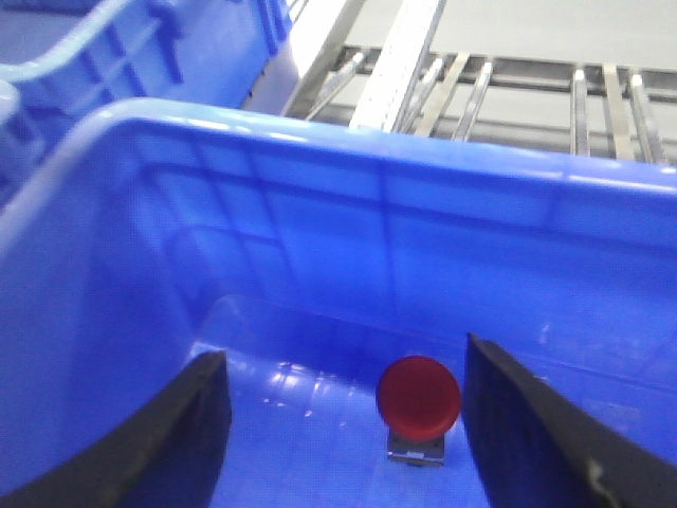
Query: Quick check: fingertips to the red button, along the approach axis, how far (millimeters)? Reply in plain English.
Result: Something like 103 mm.
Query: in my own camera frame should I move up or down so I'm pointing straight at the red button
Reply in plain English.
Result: Move the hand down.
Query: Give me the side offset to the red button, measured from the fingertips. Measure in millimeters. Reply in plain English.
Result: 34 mm to the right.
